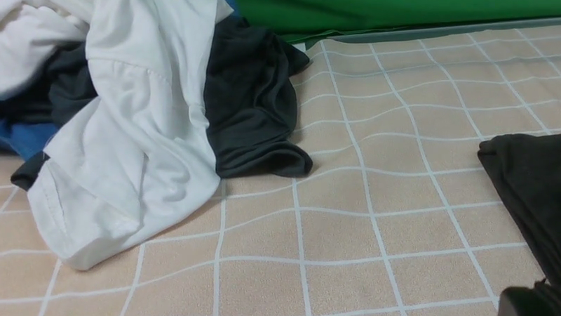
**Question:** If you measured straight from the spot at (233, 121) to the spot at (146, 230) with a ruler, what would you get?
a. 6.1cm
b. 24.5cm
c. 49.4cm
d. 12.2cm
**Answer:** d.

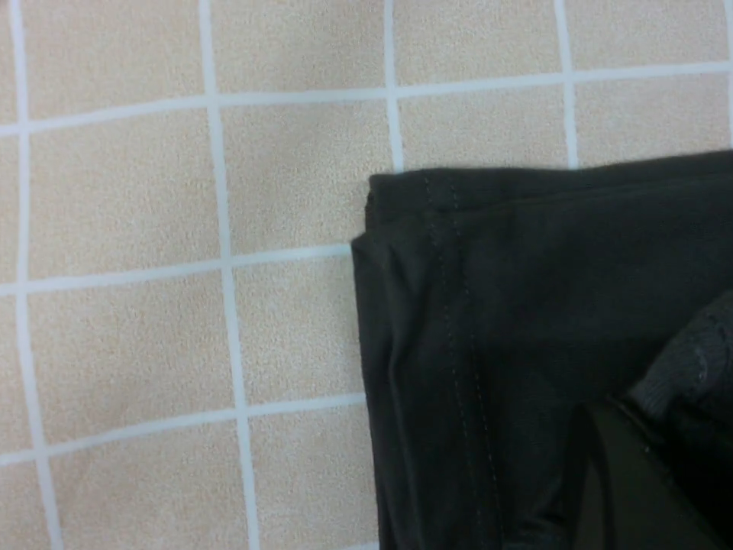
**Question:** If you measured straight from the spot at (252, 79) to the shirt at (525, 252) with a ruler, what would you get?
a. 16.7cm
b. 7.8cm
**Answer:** b.

